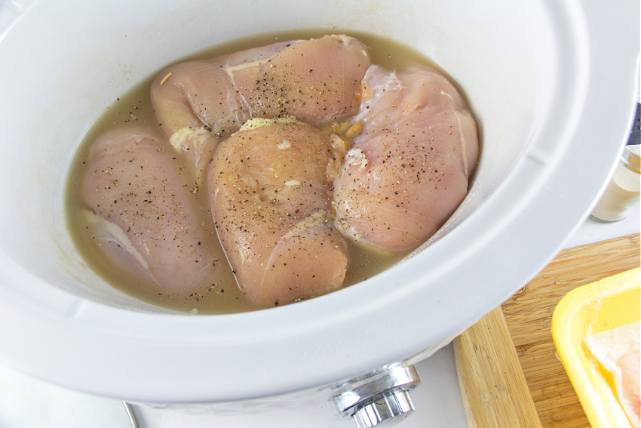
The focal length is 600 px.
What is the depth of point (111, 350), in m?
0.26
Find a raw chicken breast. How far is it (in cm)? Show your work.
Pixel: (259, 90)
Endpoints: (156, 112), (370, 63)
Span in pixels = √((370 − 156)² + (112 − 63)²) = 220 px
Actual span ≈ 15.5 cm
Depth = focal length × actual span ÷ span in pixels = 600 × 15.5 ÷ 220 = 42.3 cm
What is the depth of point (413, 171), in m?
0.36
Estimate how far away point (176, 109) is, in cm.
42.0
